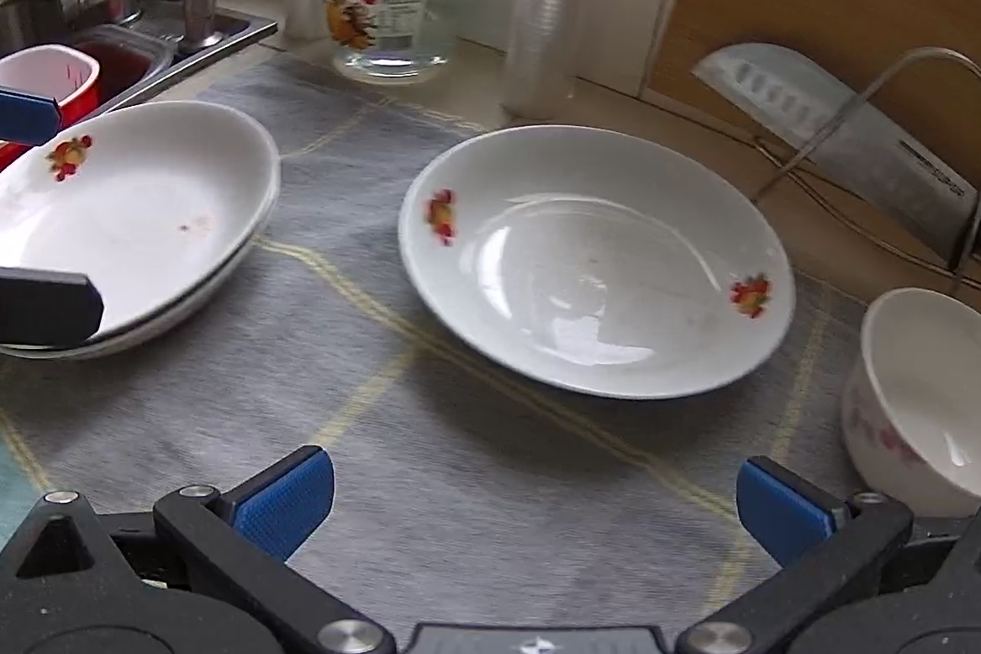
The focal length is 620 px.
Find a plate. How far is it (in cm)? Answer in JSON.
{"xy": [593, 260], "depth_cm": 30.8}
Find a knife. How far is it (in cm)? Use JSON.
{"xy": [775, 85], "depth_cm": 30.4}
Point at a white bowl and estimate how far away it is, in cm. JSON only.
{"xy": [947, 423], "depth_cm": 25.6}
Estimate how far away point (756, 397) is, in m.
0.269
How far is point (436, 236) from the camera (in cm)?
28.3
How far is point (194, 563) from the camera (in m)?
0.073
